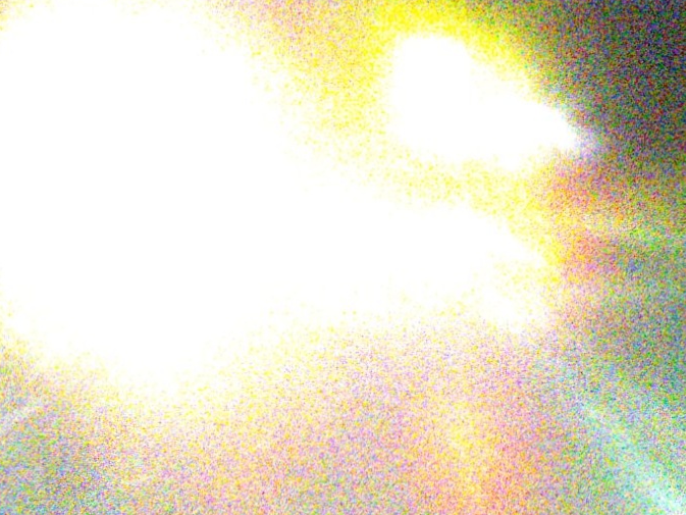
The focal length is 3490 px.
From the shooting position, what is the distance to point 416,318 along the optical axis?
2554 centimetres

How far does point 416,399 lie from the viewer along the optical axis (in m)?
25.5

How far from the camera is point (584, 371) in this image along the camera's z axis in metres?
25.5

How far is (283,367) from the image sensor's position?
25443mm

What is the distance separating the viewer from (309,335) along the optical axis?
84.0ft

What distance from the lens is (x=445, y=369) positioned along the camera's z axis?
2551 cm

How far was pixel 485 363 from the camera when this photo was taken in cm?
2548
